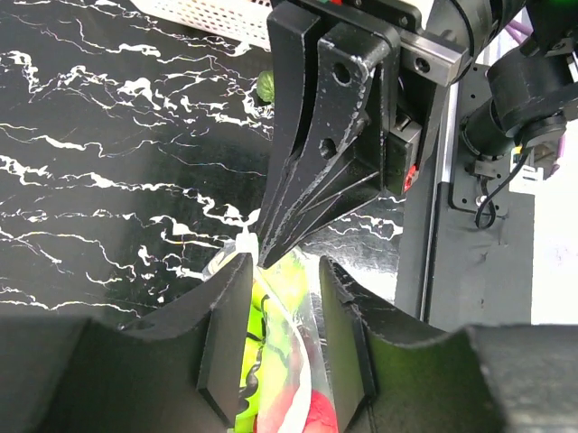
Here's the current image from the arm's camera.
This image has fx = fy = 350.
How far back from the lens is the point at x=53, y=274 in millimeters? Tell me briefly.
=> Roughly 383mm.
Who is nearer to the camera, the point at x=294, y=176 or the point at x=214, y=292? Tell me briefly.
=> The point at x=214, y=292, I think.
Does the point at x=223, y=27 or the point at x=321, y=150 sit farther from the camera? Answer in a sentence.
=> The point at x=223, y=27 is further.
the point at x=104, y=25 further than 200mm from cam
=> yep
Roughly how far is the point at x=104, y=25 from the point at x=294, y=176 in the actual scene in millimeters? Tell me briefly.
=> Around 437mm.
From where this photo was taken, how far away is the point at x=171, y=134 in millimeters? Answer in a sentence.
=> The depth is 422mm.
how far the point at x=321, y=150 from the point at x=223, y=27
(in millimeters) Answer in a sentence.
=> The distance is about 353mm.
